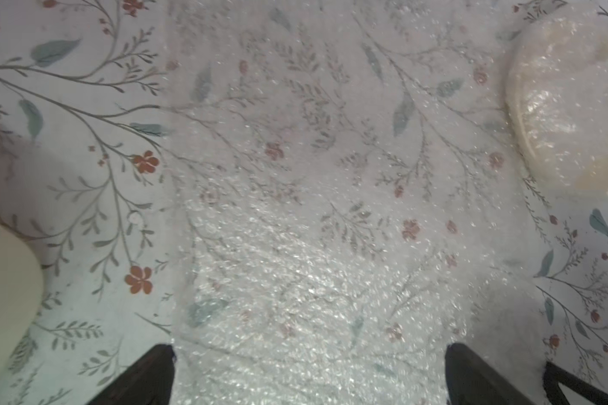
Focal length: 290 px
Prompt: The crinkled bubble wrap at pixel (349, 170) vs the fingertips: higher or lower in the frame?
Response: The crinkled bubble wrap at pixel (349, 170) is higher in the frame.

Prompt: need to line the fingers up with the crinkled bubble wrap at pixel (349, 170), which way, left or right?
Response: My answer: right.

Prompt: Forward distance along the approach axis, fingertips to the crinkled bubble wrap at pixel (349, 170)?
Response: Something like 0.149m.

